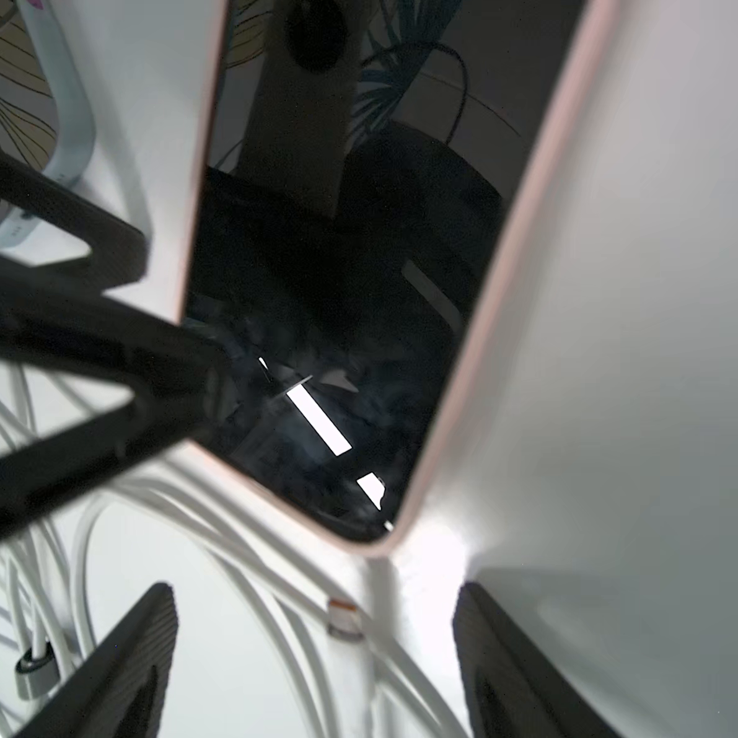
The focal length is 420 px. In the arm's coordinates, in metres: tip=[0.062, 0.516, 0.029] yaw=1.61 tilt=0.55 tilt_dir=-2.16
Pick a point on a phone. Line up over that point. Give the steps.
Phone: pixel (340, 290)
Going straight down, the gripper lands at: (345, 561)
Gap right in the picture ≈ -0.001 m
Gap up in the picture ≈ 0.065 m
Picture right, in the arm's axes = (cos(yaw), sin(yaw)) = (cos(1.61), sin(1.61)) = (-0.039, 0.999)
Picture up, in the arm's axes = (-sin(yaw), cos(yaw)) = (-0.999, -0.039)
Move = gap right × picture right + gap up × picture up = -0.001 × (-0.039, 0.999) + 0.065 × (-0.999, -0.039) = (-0.065, -0.004) m
Target = tip + move = (0.062, 0.516) + (-0.065, -0.004) = (-0.003, 0.512) m
Distance to move = √((-0.065)² + (-0.004)²) = 0.065 m
Already lined up (within 0.02 m)? 0.065 ≥ 0.02, so no
